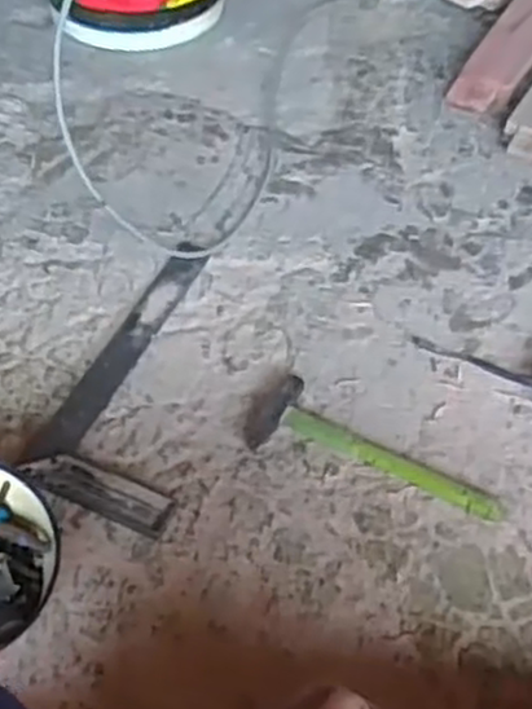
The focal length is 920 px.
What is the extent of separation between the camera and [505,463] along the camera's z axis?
35.08 inches

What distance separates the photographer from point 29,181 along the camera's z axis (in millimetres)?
1137

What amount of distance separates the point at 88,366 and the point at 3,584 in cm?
28.6

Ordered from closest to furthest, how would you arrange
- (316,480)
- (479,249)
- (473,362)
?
(316,480)
(473,362)
(479,249)

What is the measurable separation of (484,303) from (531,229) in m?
0.150

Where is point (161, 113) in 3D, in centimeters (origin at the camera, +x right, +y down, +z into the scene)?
(-14.3, -32.3, 123.8)

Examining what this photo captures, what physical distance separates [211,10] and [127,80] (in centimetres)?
18.8

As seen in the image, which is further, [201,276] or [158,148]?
[158,148]

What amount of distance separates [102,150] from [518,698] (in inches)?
31.47

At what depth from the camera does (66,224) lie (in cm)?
108.3

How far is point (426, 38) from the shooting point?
137.2cm

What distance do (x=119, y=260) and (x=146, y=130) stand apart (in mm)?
249

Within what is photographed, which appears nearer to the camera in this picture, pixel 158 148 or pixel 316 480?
pixel 316 480

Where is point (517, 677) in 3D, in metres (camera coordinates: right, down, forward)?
(0.204, 0.266, 0.765)

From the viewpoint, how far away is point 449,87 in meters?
1.287

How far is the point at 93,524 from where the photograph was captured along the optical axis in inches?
32.49

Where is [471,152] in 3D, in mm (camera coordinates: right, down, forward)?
(259, -256, 1215)

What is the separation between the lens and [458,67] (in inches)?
52.12

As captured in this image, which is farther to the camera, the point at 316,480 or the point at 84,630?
the point at 316,480

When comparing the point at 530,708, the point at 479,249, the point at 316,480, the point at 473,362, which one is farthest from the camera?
the point at 479,249

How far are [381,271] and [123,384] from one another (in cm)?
32.1

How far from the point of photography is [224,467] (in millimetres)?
876

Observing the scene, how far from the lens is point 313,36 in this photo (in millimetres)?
1369
